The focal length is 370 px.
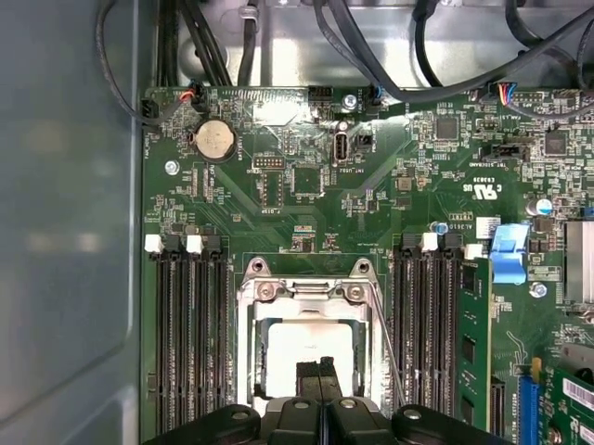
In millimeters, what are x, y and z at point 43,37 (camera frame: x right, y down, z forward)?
(-87, -65, 126)

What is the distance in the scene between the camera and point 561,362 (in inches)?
6.70

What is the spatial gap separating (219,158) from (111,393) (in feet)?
0.41

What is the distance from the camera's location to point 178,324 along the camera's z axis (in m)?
0.19

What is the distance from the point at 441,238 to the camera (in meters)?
0.18

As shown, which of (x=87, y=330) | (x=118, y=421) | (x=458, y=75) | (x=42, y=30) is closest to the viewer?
(x=42, y=30)

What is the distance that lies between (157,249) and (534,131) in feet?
0.67

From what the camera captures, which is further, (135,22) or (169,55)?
(169,55)

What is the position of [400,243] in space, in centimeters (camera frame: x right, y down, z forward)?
(5.3, 0.9, 18.5)

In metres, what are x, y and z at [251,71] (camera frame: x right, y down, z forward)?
(-0.025, -0.089, 0.212)

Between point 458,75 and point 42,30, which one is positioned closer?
point 42,30

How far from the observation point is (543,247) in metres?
0.19

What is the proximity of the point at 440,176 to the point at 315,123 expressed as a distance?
72 millimetres

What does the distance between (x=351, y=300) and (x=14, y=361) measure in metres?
0.14

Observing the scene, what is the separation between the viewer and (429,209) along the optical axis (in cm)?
19.5

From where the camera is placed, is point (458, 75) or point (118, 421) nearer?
point (118, 421)

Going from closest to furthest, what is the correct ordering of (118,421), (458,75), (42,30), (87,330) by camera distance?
(42,30), (87,330), (118,421), (458,75)

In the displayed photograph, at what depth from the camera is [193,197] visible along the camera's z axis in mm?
196

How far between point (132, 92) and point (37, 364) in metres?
0.13

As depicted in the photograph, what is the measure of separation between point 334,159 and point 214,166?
64mm

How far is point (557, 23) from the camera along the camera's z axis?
0.21 m

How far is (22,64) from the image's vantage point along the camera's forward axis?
0.12 meters

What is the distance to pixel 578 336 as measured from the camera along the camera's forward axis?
19.2 centimetres
